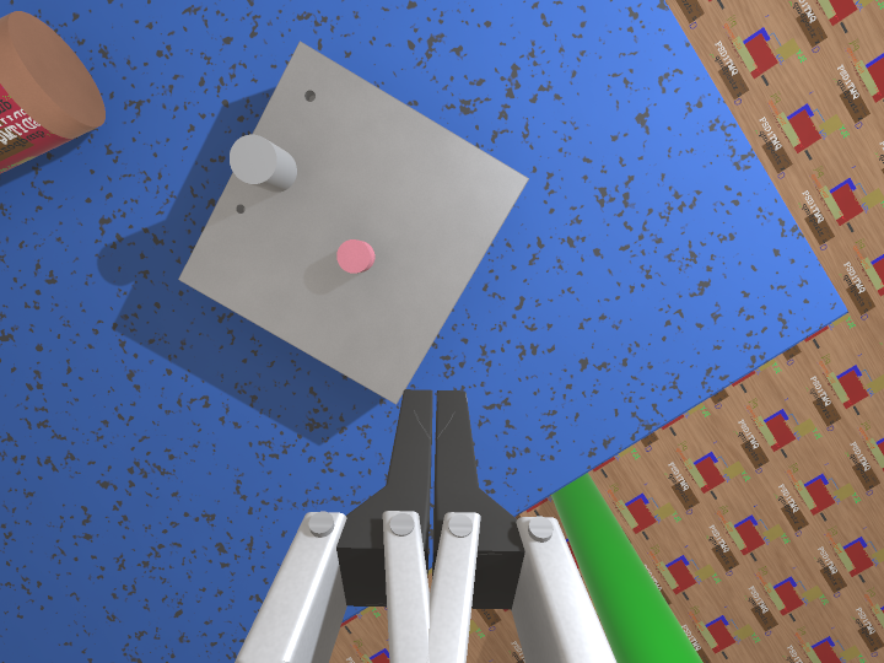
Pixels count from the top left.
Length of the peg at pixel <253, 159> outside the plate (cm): 3.1 centimeters
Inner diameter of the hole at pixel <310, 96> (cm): 0.6 centimeters
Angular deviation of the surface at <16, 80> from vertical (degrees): 69 degrees
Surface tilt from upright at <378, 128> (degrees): 90 degrees
